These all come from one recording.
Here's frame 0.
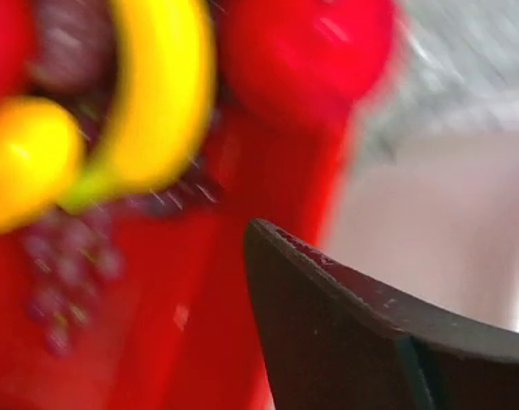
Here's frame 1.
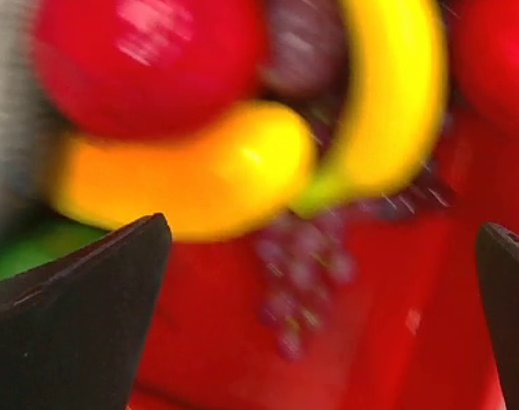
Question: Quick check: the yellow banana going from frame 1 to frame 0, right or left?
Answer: left

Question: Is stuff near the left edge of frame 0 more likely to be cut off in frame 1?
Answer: no

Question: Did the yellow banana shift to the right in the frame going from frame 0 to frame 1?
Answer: yes

